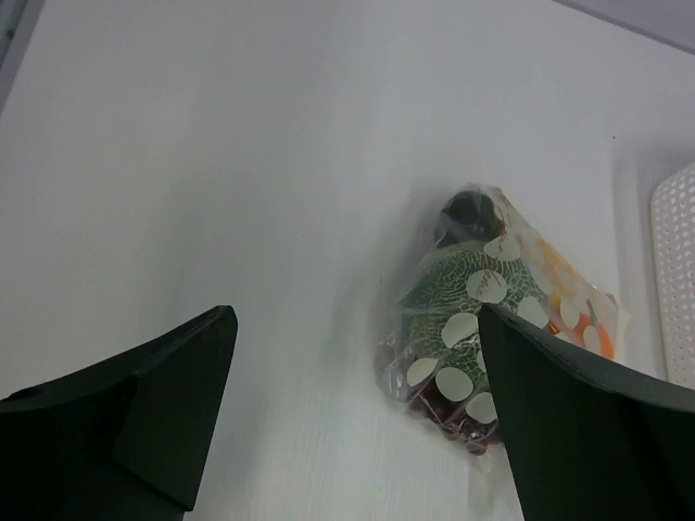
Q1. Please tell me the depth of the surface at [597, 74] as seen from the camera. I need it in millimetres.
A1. Close to 557 millimetres.

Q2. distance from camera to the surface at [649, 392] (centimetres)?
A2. Looks like 8 centimetres.

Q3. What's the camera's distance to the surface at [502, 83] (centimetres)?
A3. 51 centimetres from the camera.

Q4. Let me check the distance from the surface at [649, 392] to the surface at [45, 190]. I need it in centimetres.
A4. Close to 42 centimetres.

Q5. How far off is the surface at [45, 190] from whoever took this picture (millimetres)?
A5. Roughly 349 millimetres.

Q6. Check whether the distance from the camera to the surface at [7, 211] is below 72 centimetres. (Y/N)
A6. Y.

